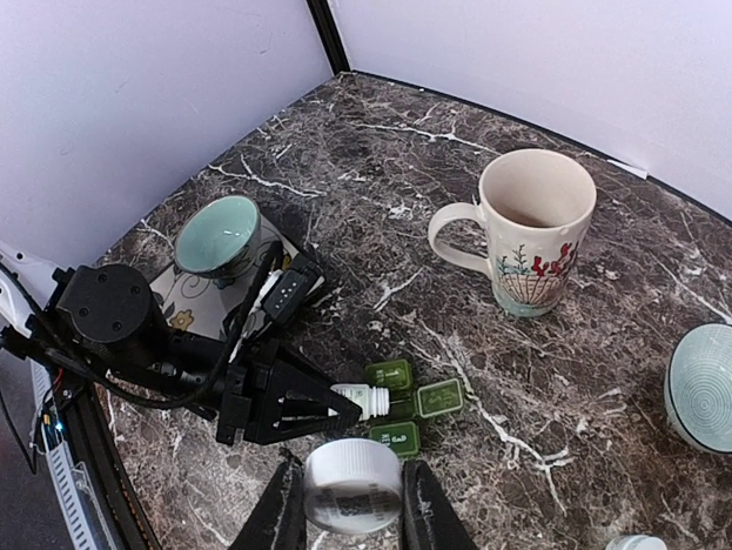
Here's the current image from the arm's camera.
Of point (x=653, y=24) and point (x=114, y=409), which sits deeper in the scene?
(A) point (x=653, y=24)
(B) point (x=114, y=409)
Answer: (B) point (x=114, y=409)
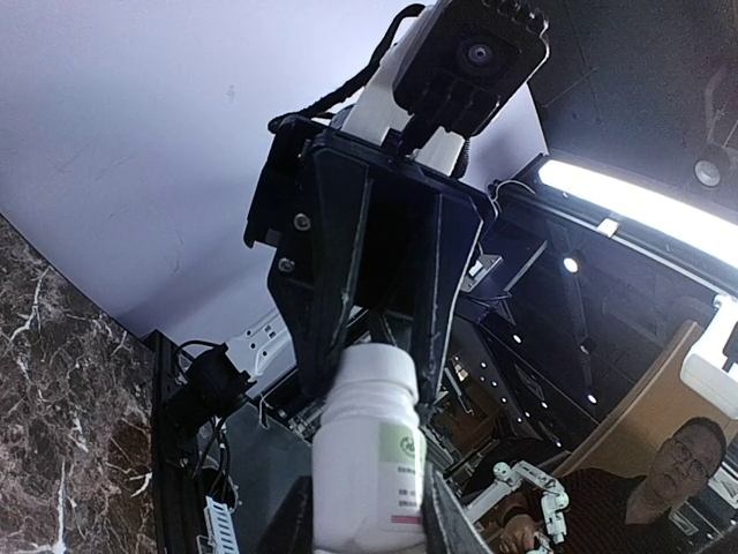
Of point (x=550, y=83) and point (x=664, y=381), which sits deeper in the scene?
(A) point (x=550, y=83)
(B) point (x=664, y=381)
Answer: (A) point (x=550, y=83)
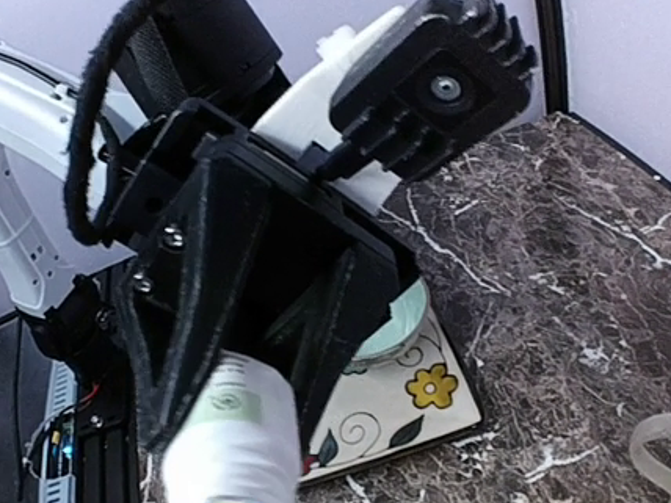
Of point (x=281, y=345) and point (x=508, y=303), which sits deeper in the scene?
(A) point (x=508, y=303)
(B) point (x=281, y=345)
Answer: (A) point (x=508, y=303)
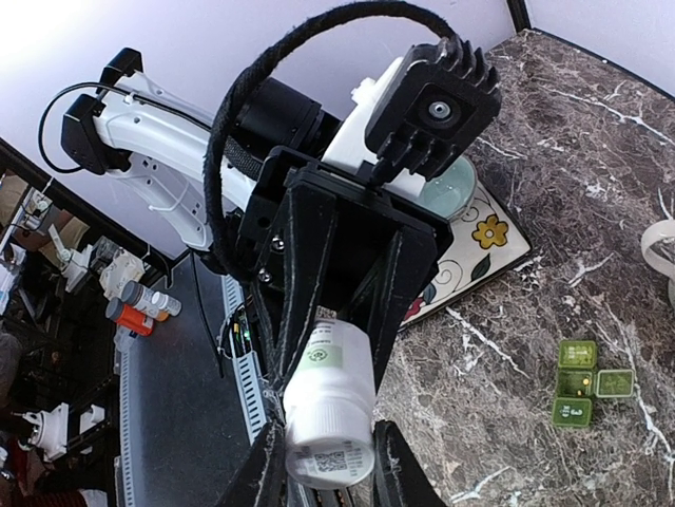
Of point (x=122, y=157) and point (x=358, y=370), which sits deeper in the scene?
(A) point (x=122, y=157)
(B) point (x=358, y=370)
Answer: (A) point (x=122, y=157)
